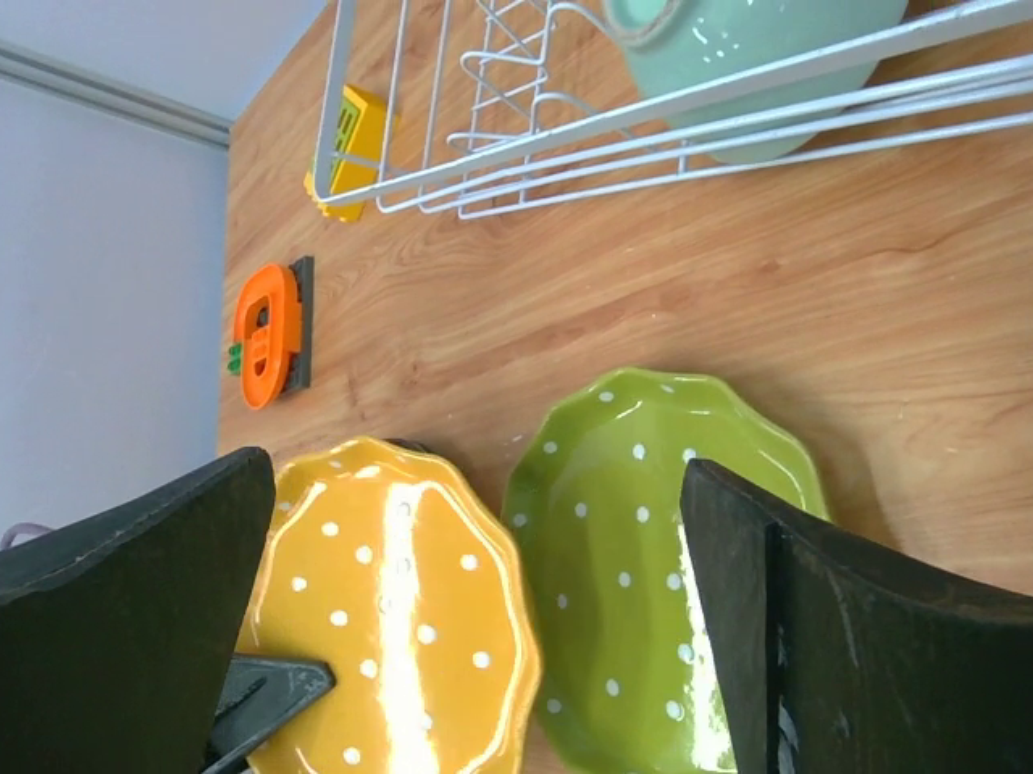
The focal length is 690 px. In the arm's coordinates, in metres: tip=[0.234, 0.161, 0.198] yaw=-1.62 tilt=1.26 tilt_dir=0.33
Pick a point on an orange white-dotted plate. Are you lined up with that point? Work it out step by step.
Orange white-dotted plate: at (386, 595)
Where the gripper would land if it went straight down: (846, 492)
Gap right in the image ≈ -0.195 m
Gap up in the image ≈ -0.046 m
Image right, in the arm's axes = (cos(yaw), sin(yaw)) = (cos(-1.62), sin(-1.62)) = (-0.049, -0.999)
Image up, in the arm's axes = (-sin(yaw), cos(yaw)) = (0.999, -0.049)
Move = gap right × image right + gap up × image up = -0.195 × (-0.049, -0.999) + (-0.046) × (0.999, -0.049) = (-0.036, 0.197) m
Target = tip + move = (0.234, 0.161) + (-0.036, 0.197) = (0.198, 0.358) m
Distance to move = √((-0.036)² + 0.197²) = 0.200 m
Lined up (within 0.02 m)? 0.200 ≥ 0.02, so no
